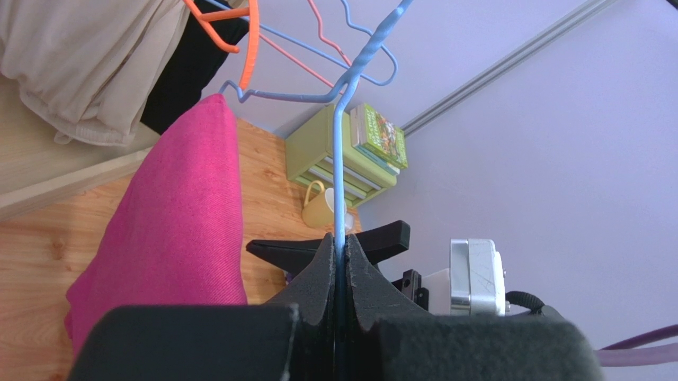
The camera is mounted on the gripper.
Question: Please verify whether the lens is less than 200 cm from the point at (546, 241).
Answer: yes

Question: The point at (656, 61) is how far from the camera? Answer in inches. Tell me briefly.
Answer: The range from the camera to the point at (656, 61) is 29.8 in.

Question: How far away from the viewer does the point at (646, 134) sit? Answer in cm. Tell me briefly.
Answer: Along the camera's viewing axis, the point at (646, 134) is 73.9 cm out.

